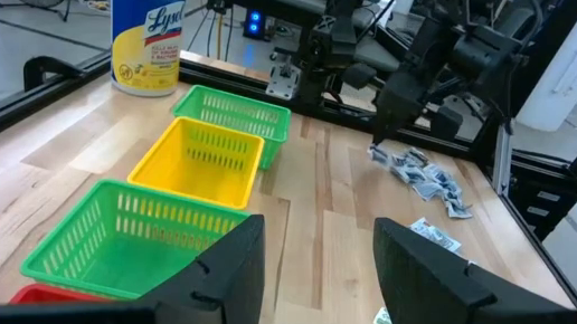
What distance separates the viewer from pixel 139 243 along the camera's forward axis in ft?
1.119

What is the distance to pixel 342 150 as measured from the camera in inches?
24.62

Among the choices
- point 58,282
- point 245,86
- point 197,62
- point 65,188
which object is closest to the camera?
point 58,282

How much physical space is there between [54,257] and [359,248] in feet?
0.990

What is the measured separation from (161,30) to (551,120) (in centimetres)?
439.5

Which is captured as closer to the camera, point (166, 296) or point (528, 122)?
point (166, 296)

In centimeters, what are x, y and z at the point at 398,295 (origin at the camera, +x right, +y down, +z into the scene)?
(2.7, 3.2, 8.7)

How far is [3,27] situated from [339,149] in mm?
3414

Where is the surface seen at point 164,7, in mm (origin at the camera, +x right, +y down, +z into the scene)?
(-183, -230, 540)

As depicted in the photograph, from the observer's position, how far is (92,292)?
0.232m

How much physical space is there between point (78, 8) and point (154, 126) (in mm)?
3997

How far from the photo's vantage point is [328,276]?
1.219 feet

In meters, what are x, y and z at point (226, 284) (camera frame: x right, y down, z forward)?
(-0.011, 0.022, 0.064)

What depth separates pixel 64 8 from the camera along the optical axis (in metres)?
3.507

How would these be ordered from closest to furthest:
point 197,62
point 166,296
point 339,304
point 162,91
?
point 166,296 → point 339,304 → point 162,91 → point 197,62

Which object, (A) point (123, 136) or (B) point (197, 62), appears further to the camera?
(B) point (197, 62)

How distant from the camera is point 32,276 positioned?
0.756 feet

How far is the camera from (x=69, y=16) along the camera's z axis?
346.6cm

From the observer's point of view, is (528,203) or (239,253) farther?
(528,203)

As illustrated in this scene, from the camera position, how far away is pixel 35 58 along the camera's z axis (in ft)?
1.771

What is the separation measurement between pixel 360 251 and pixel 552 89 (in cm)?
424.6

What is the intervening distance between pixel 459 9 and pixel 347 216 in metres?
0.295

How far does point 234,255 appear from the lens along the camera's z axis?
0.077m
